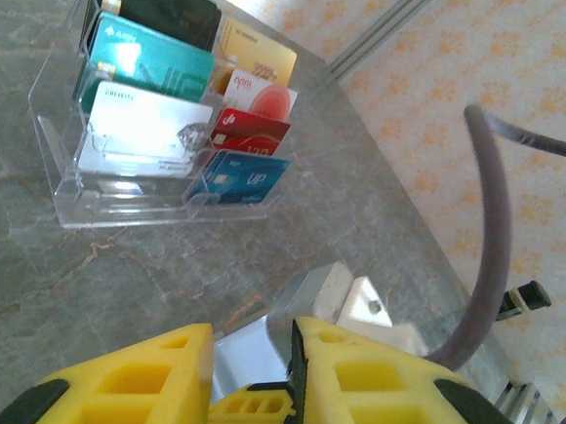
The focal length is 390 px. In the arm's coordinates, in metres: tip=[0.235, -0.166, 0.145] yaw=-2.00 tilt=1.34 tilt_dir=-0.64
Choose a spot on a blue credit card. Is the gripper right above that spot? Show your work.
Blue credit card: pixel (133, 55)
Where the gripper would land: below the image
Error right in the image ≈ -0.050 m
Error up in the image ≈ 0.175 m
Image right, in the arm's axes = (cos(yaw), sin(yaw)) = (cos(-2.00), sin(-2.00)) = (-0.416, -0.909)
Image up, in the arm's axes = (-sin(yaw), cos(yaw)) = (0.909, -0.416)
Move = error right × image right + error up × image up = -0.050 × (-0.416, -0.909) + 0.175 × (0.909, -0.416) = (0.180, -0.027) m
Goal = tip + move = (0.235, -0.166) + (0.180, -0.027) = (0.415, -0.193) m
Distance to move = √(0.180² + (-0.027)²) = 0.182 m
Lined up (within 0.02 m)? 0.182 ≥ 0.02, so no
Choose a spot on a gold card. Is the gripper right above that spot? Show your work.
Gold card: pixel (250, 52)
Where the gripper would land: below the image
Error right in the image ≈ 0.022 m
Error up in the image ≈ 0.254 m
Image right, in the arm's axes = (cos(yaw), sin(yaw)) = (cos(-2.00), sin(-2.00)) = (-0.416, -0.909)
Image up, in the arm's axes = (-sin(yaw), cos(yaw)) = (0.909, -0.416)
Move = error right × image right + error up × image up = 0.022 × (-0.416, -0.909) + 0.254 × (0.909, -0.416) = (0.222, -0.126) m
Goal = tip + move = (0.235, -0.166) + (0.222, -0.126) = (0.457, -0.292) m
Distance to move = √(0.222² + (-0.126)²) = 0.255 m
Lined up (within 0.02 m)? 0.255 ≥ 0.02, so no
